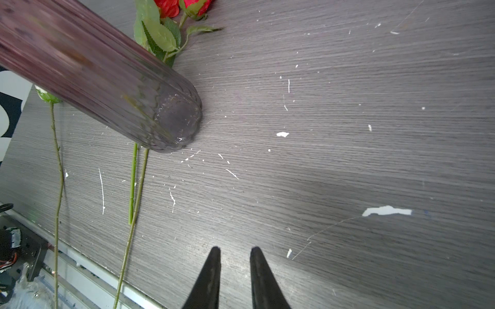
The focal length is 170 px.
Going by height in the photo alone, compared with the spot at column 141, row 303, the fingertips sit higher.
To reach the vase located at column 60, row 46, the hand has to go left.
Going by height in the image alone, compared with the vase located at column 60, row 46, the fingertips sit lower.
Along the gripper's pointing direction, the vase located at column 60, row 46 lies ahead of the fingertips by 9.3 centimetres.
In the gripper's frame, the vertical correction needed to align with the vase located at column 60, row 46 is 9.8 centimetres up.
